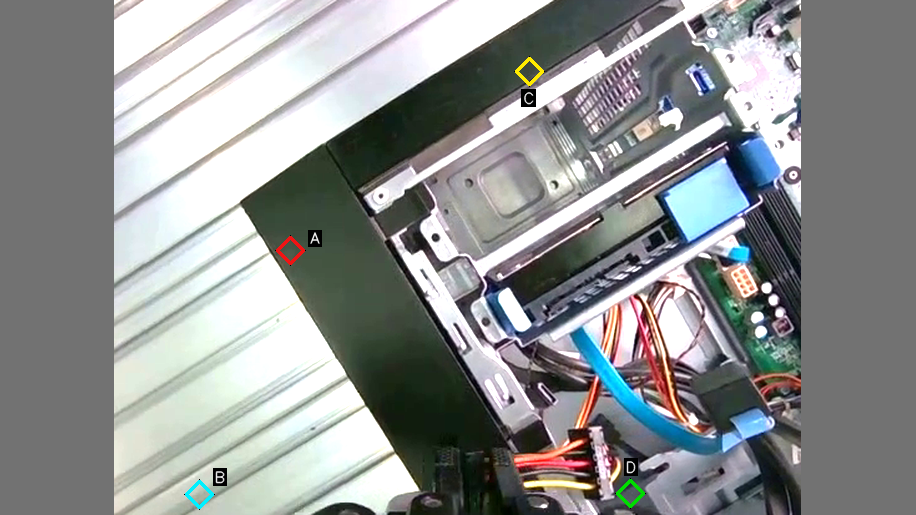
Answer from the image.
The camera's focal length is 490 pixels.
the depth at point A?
166 mm
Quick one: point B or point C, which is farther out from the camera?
point B
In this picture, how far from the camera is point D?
294 mm
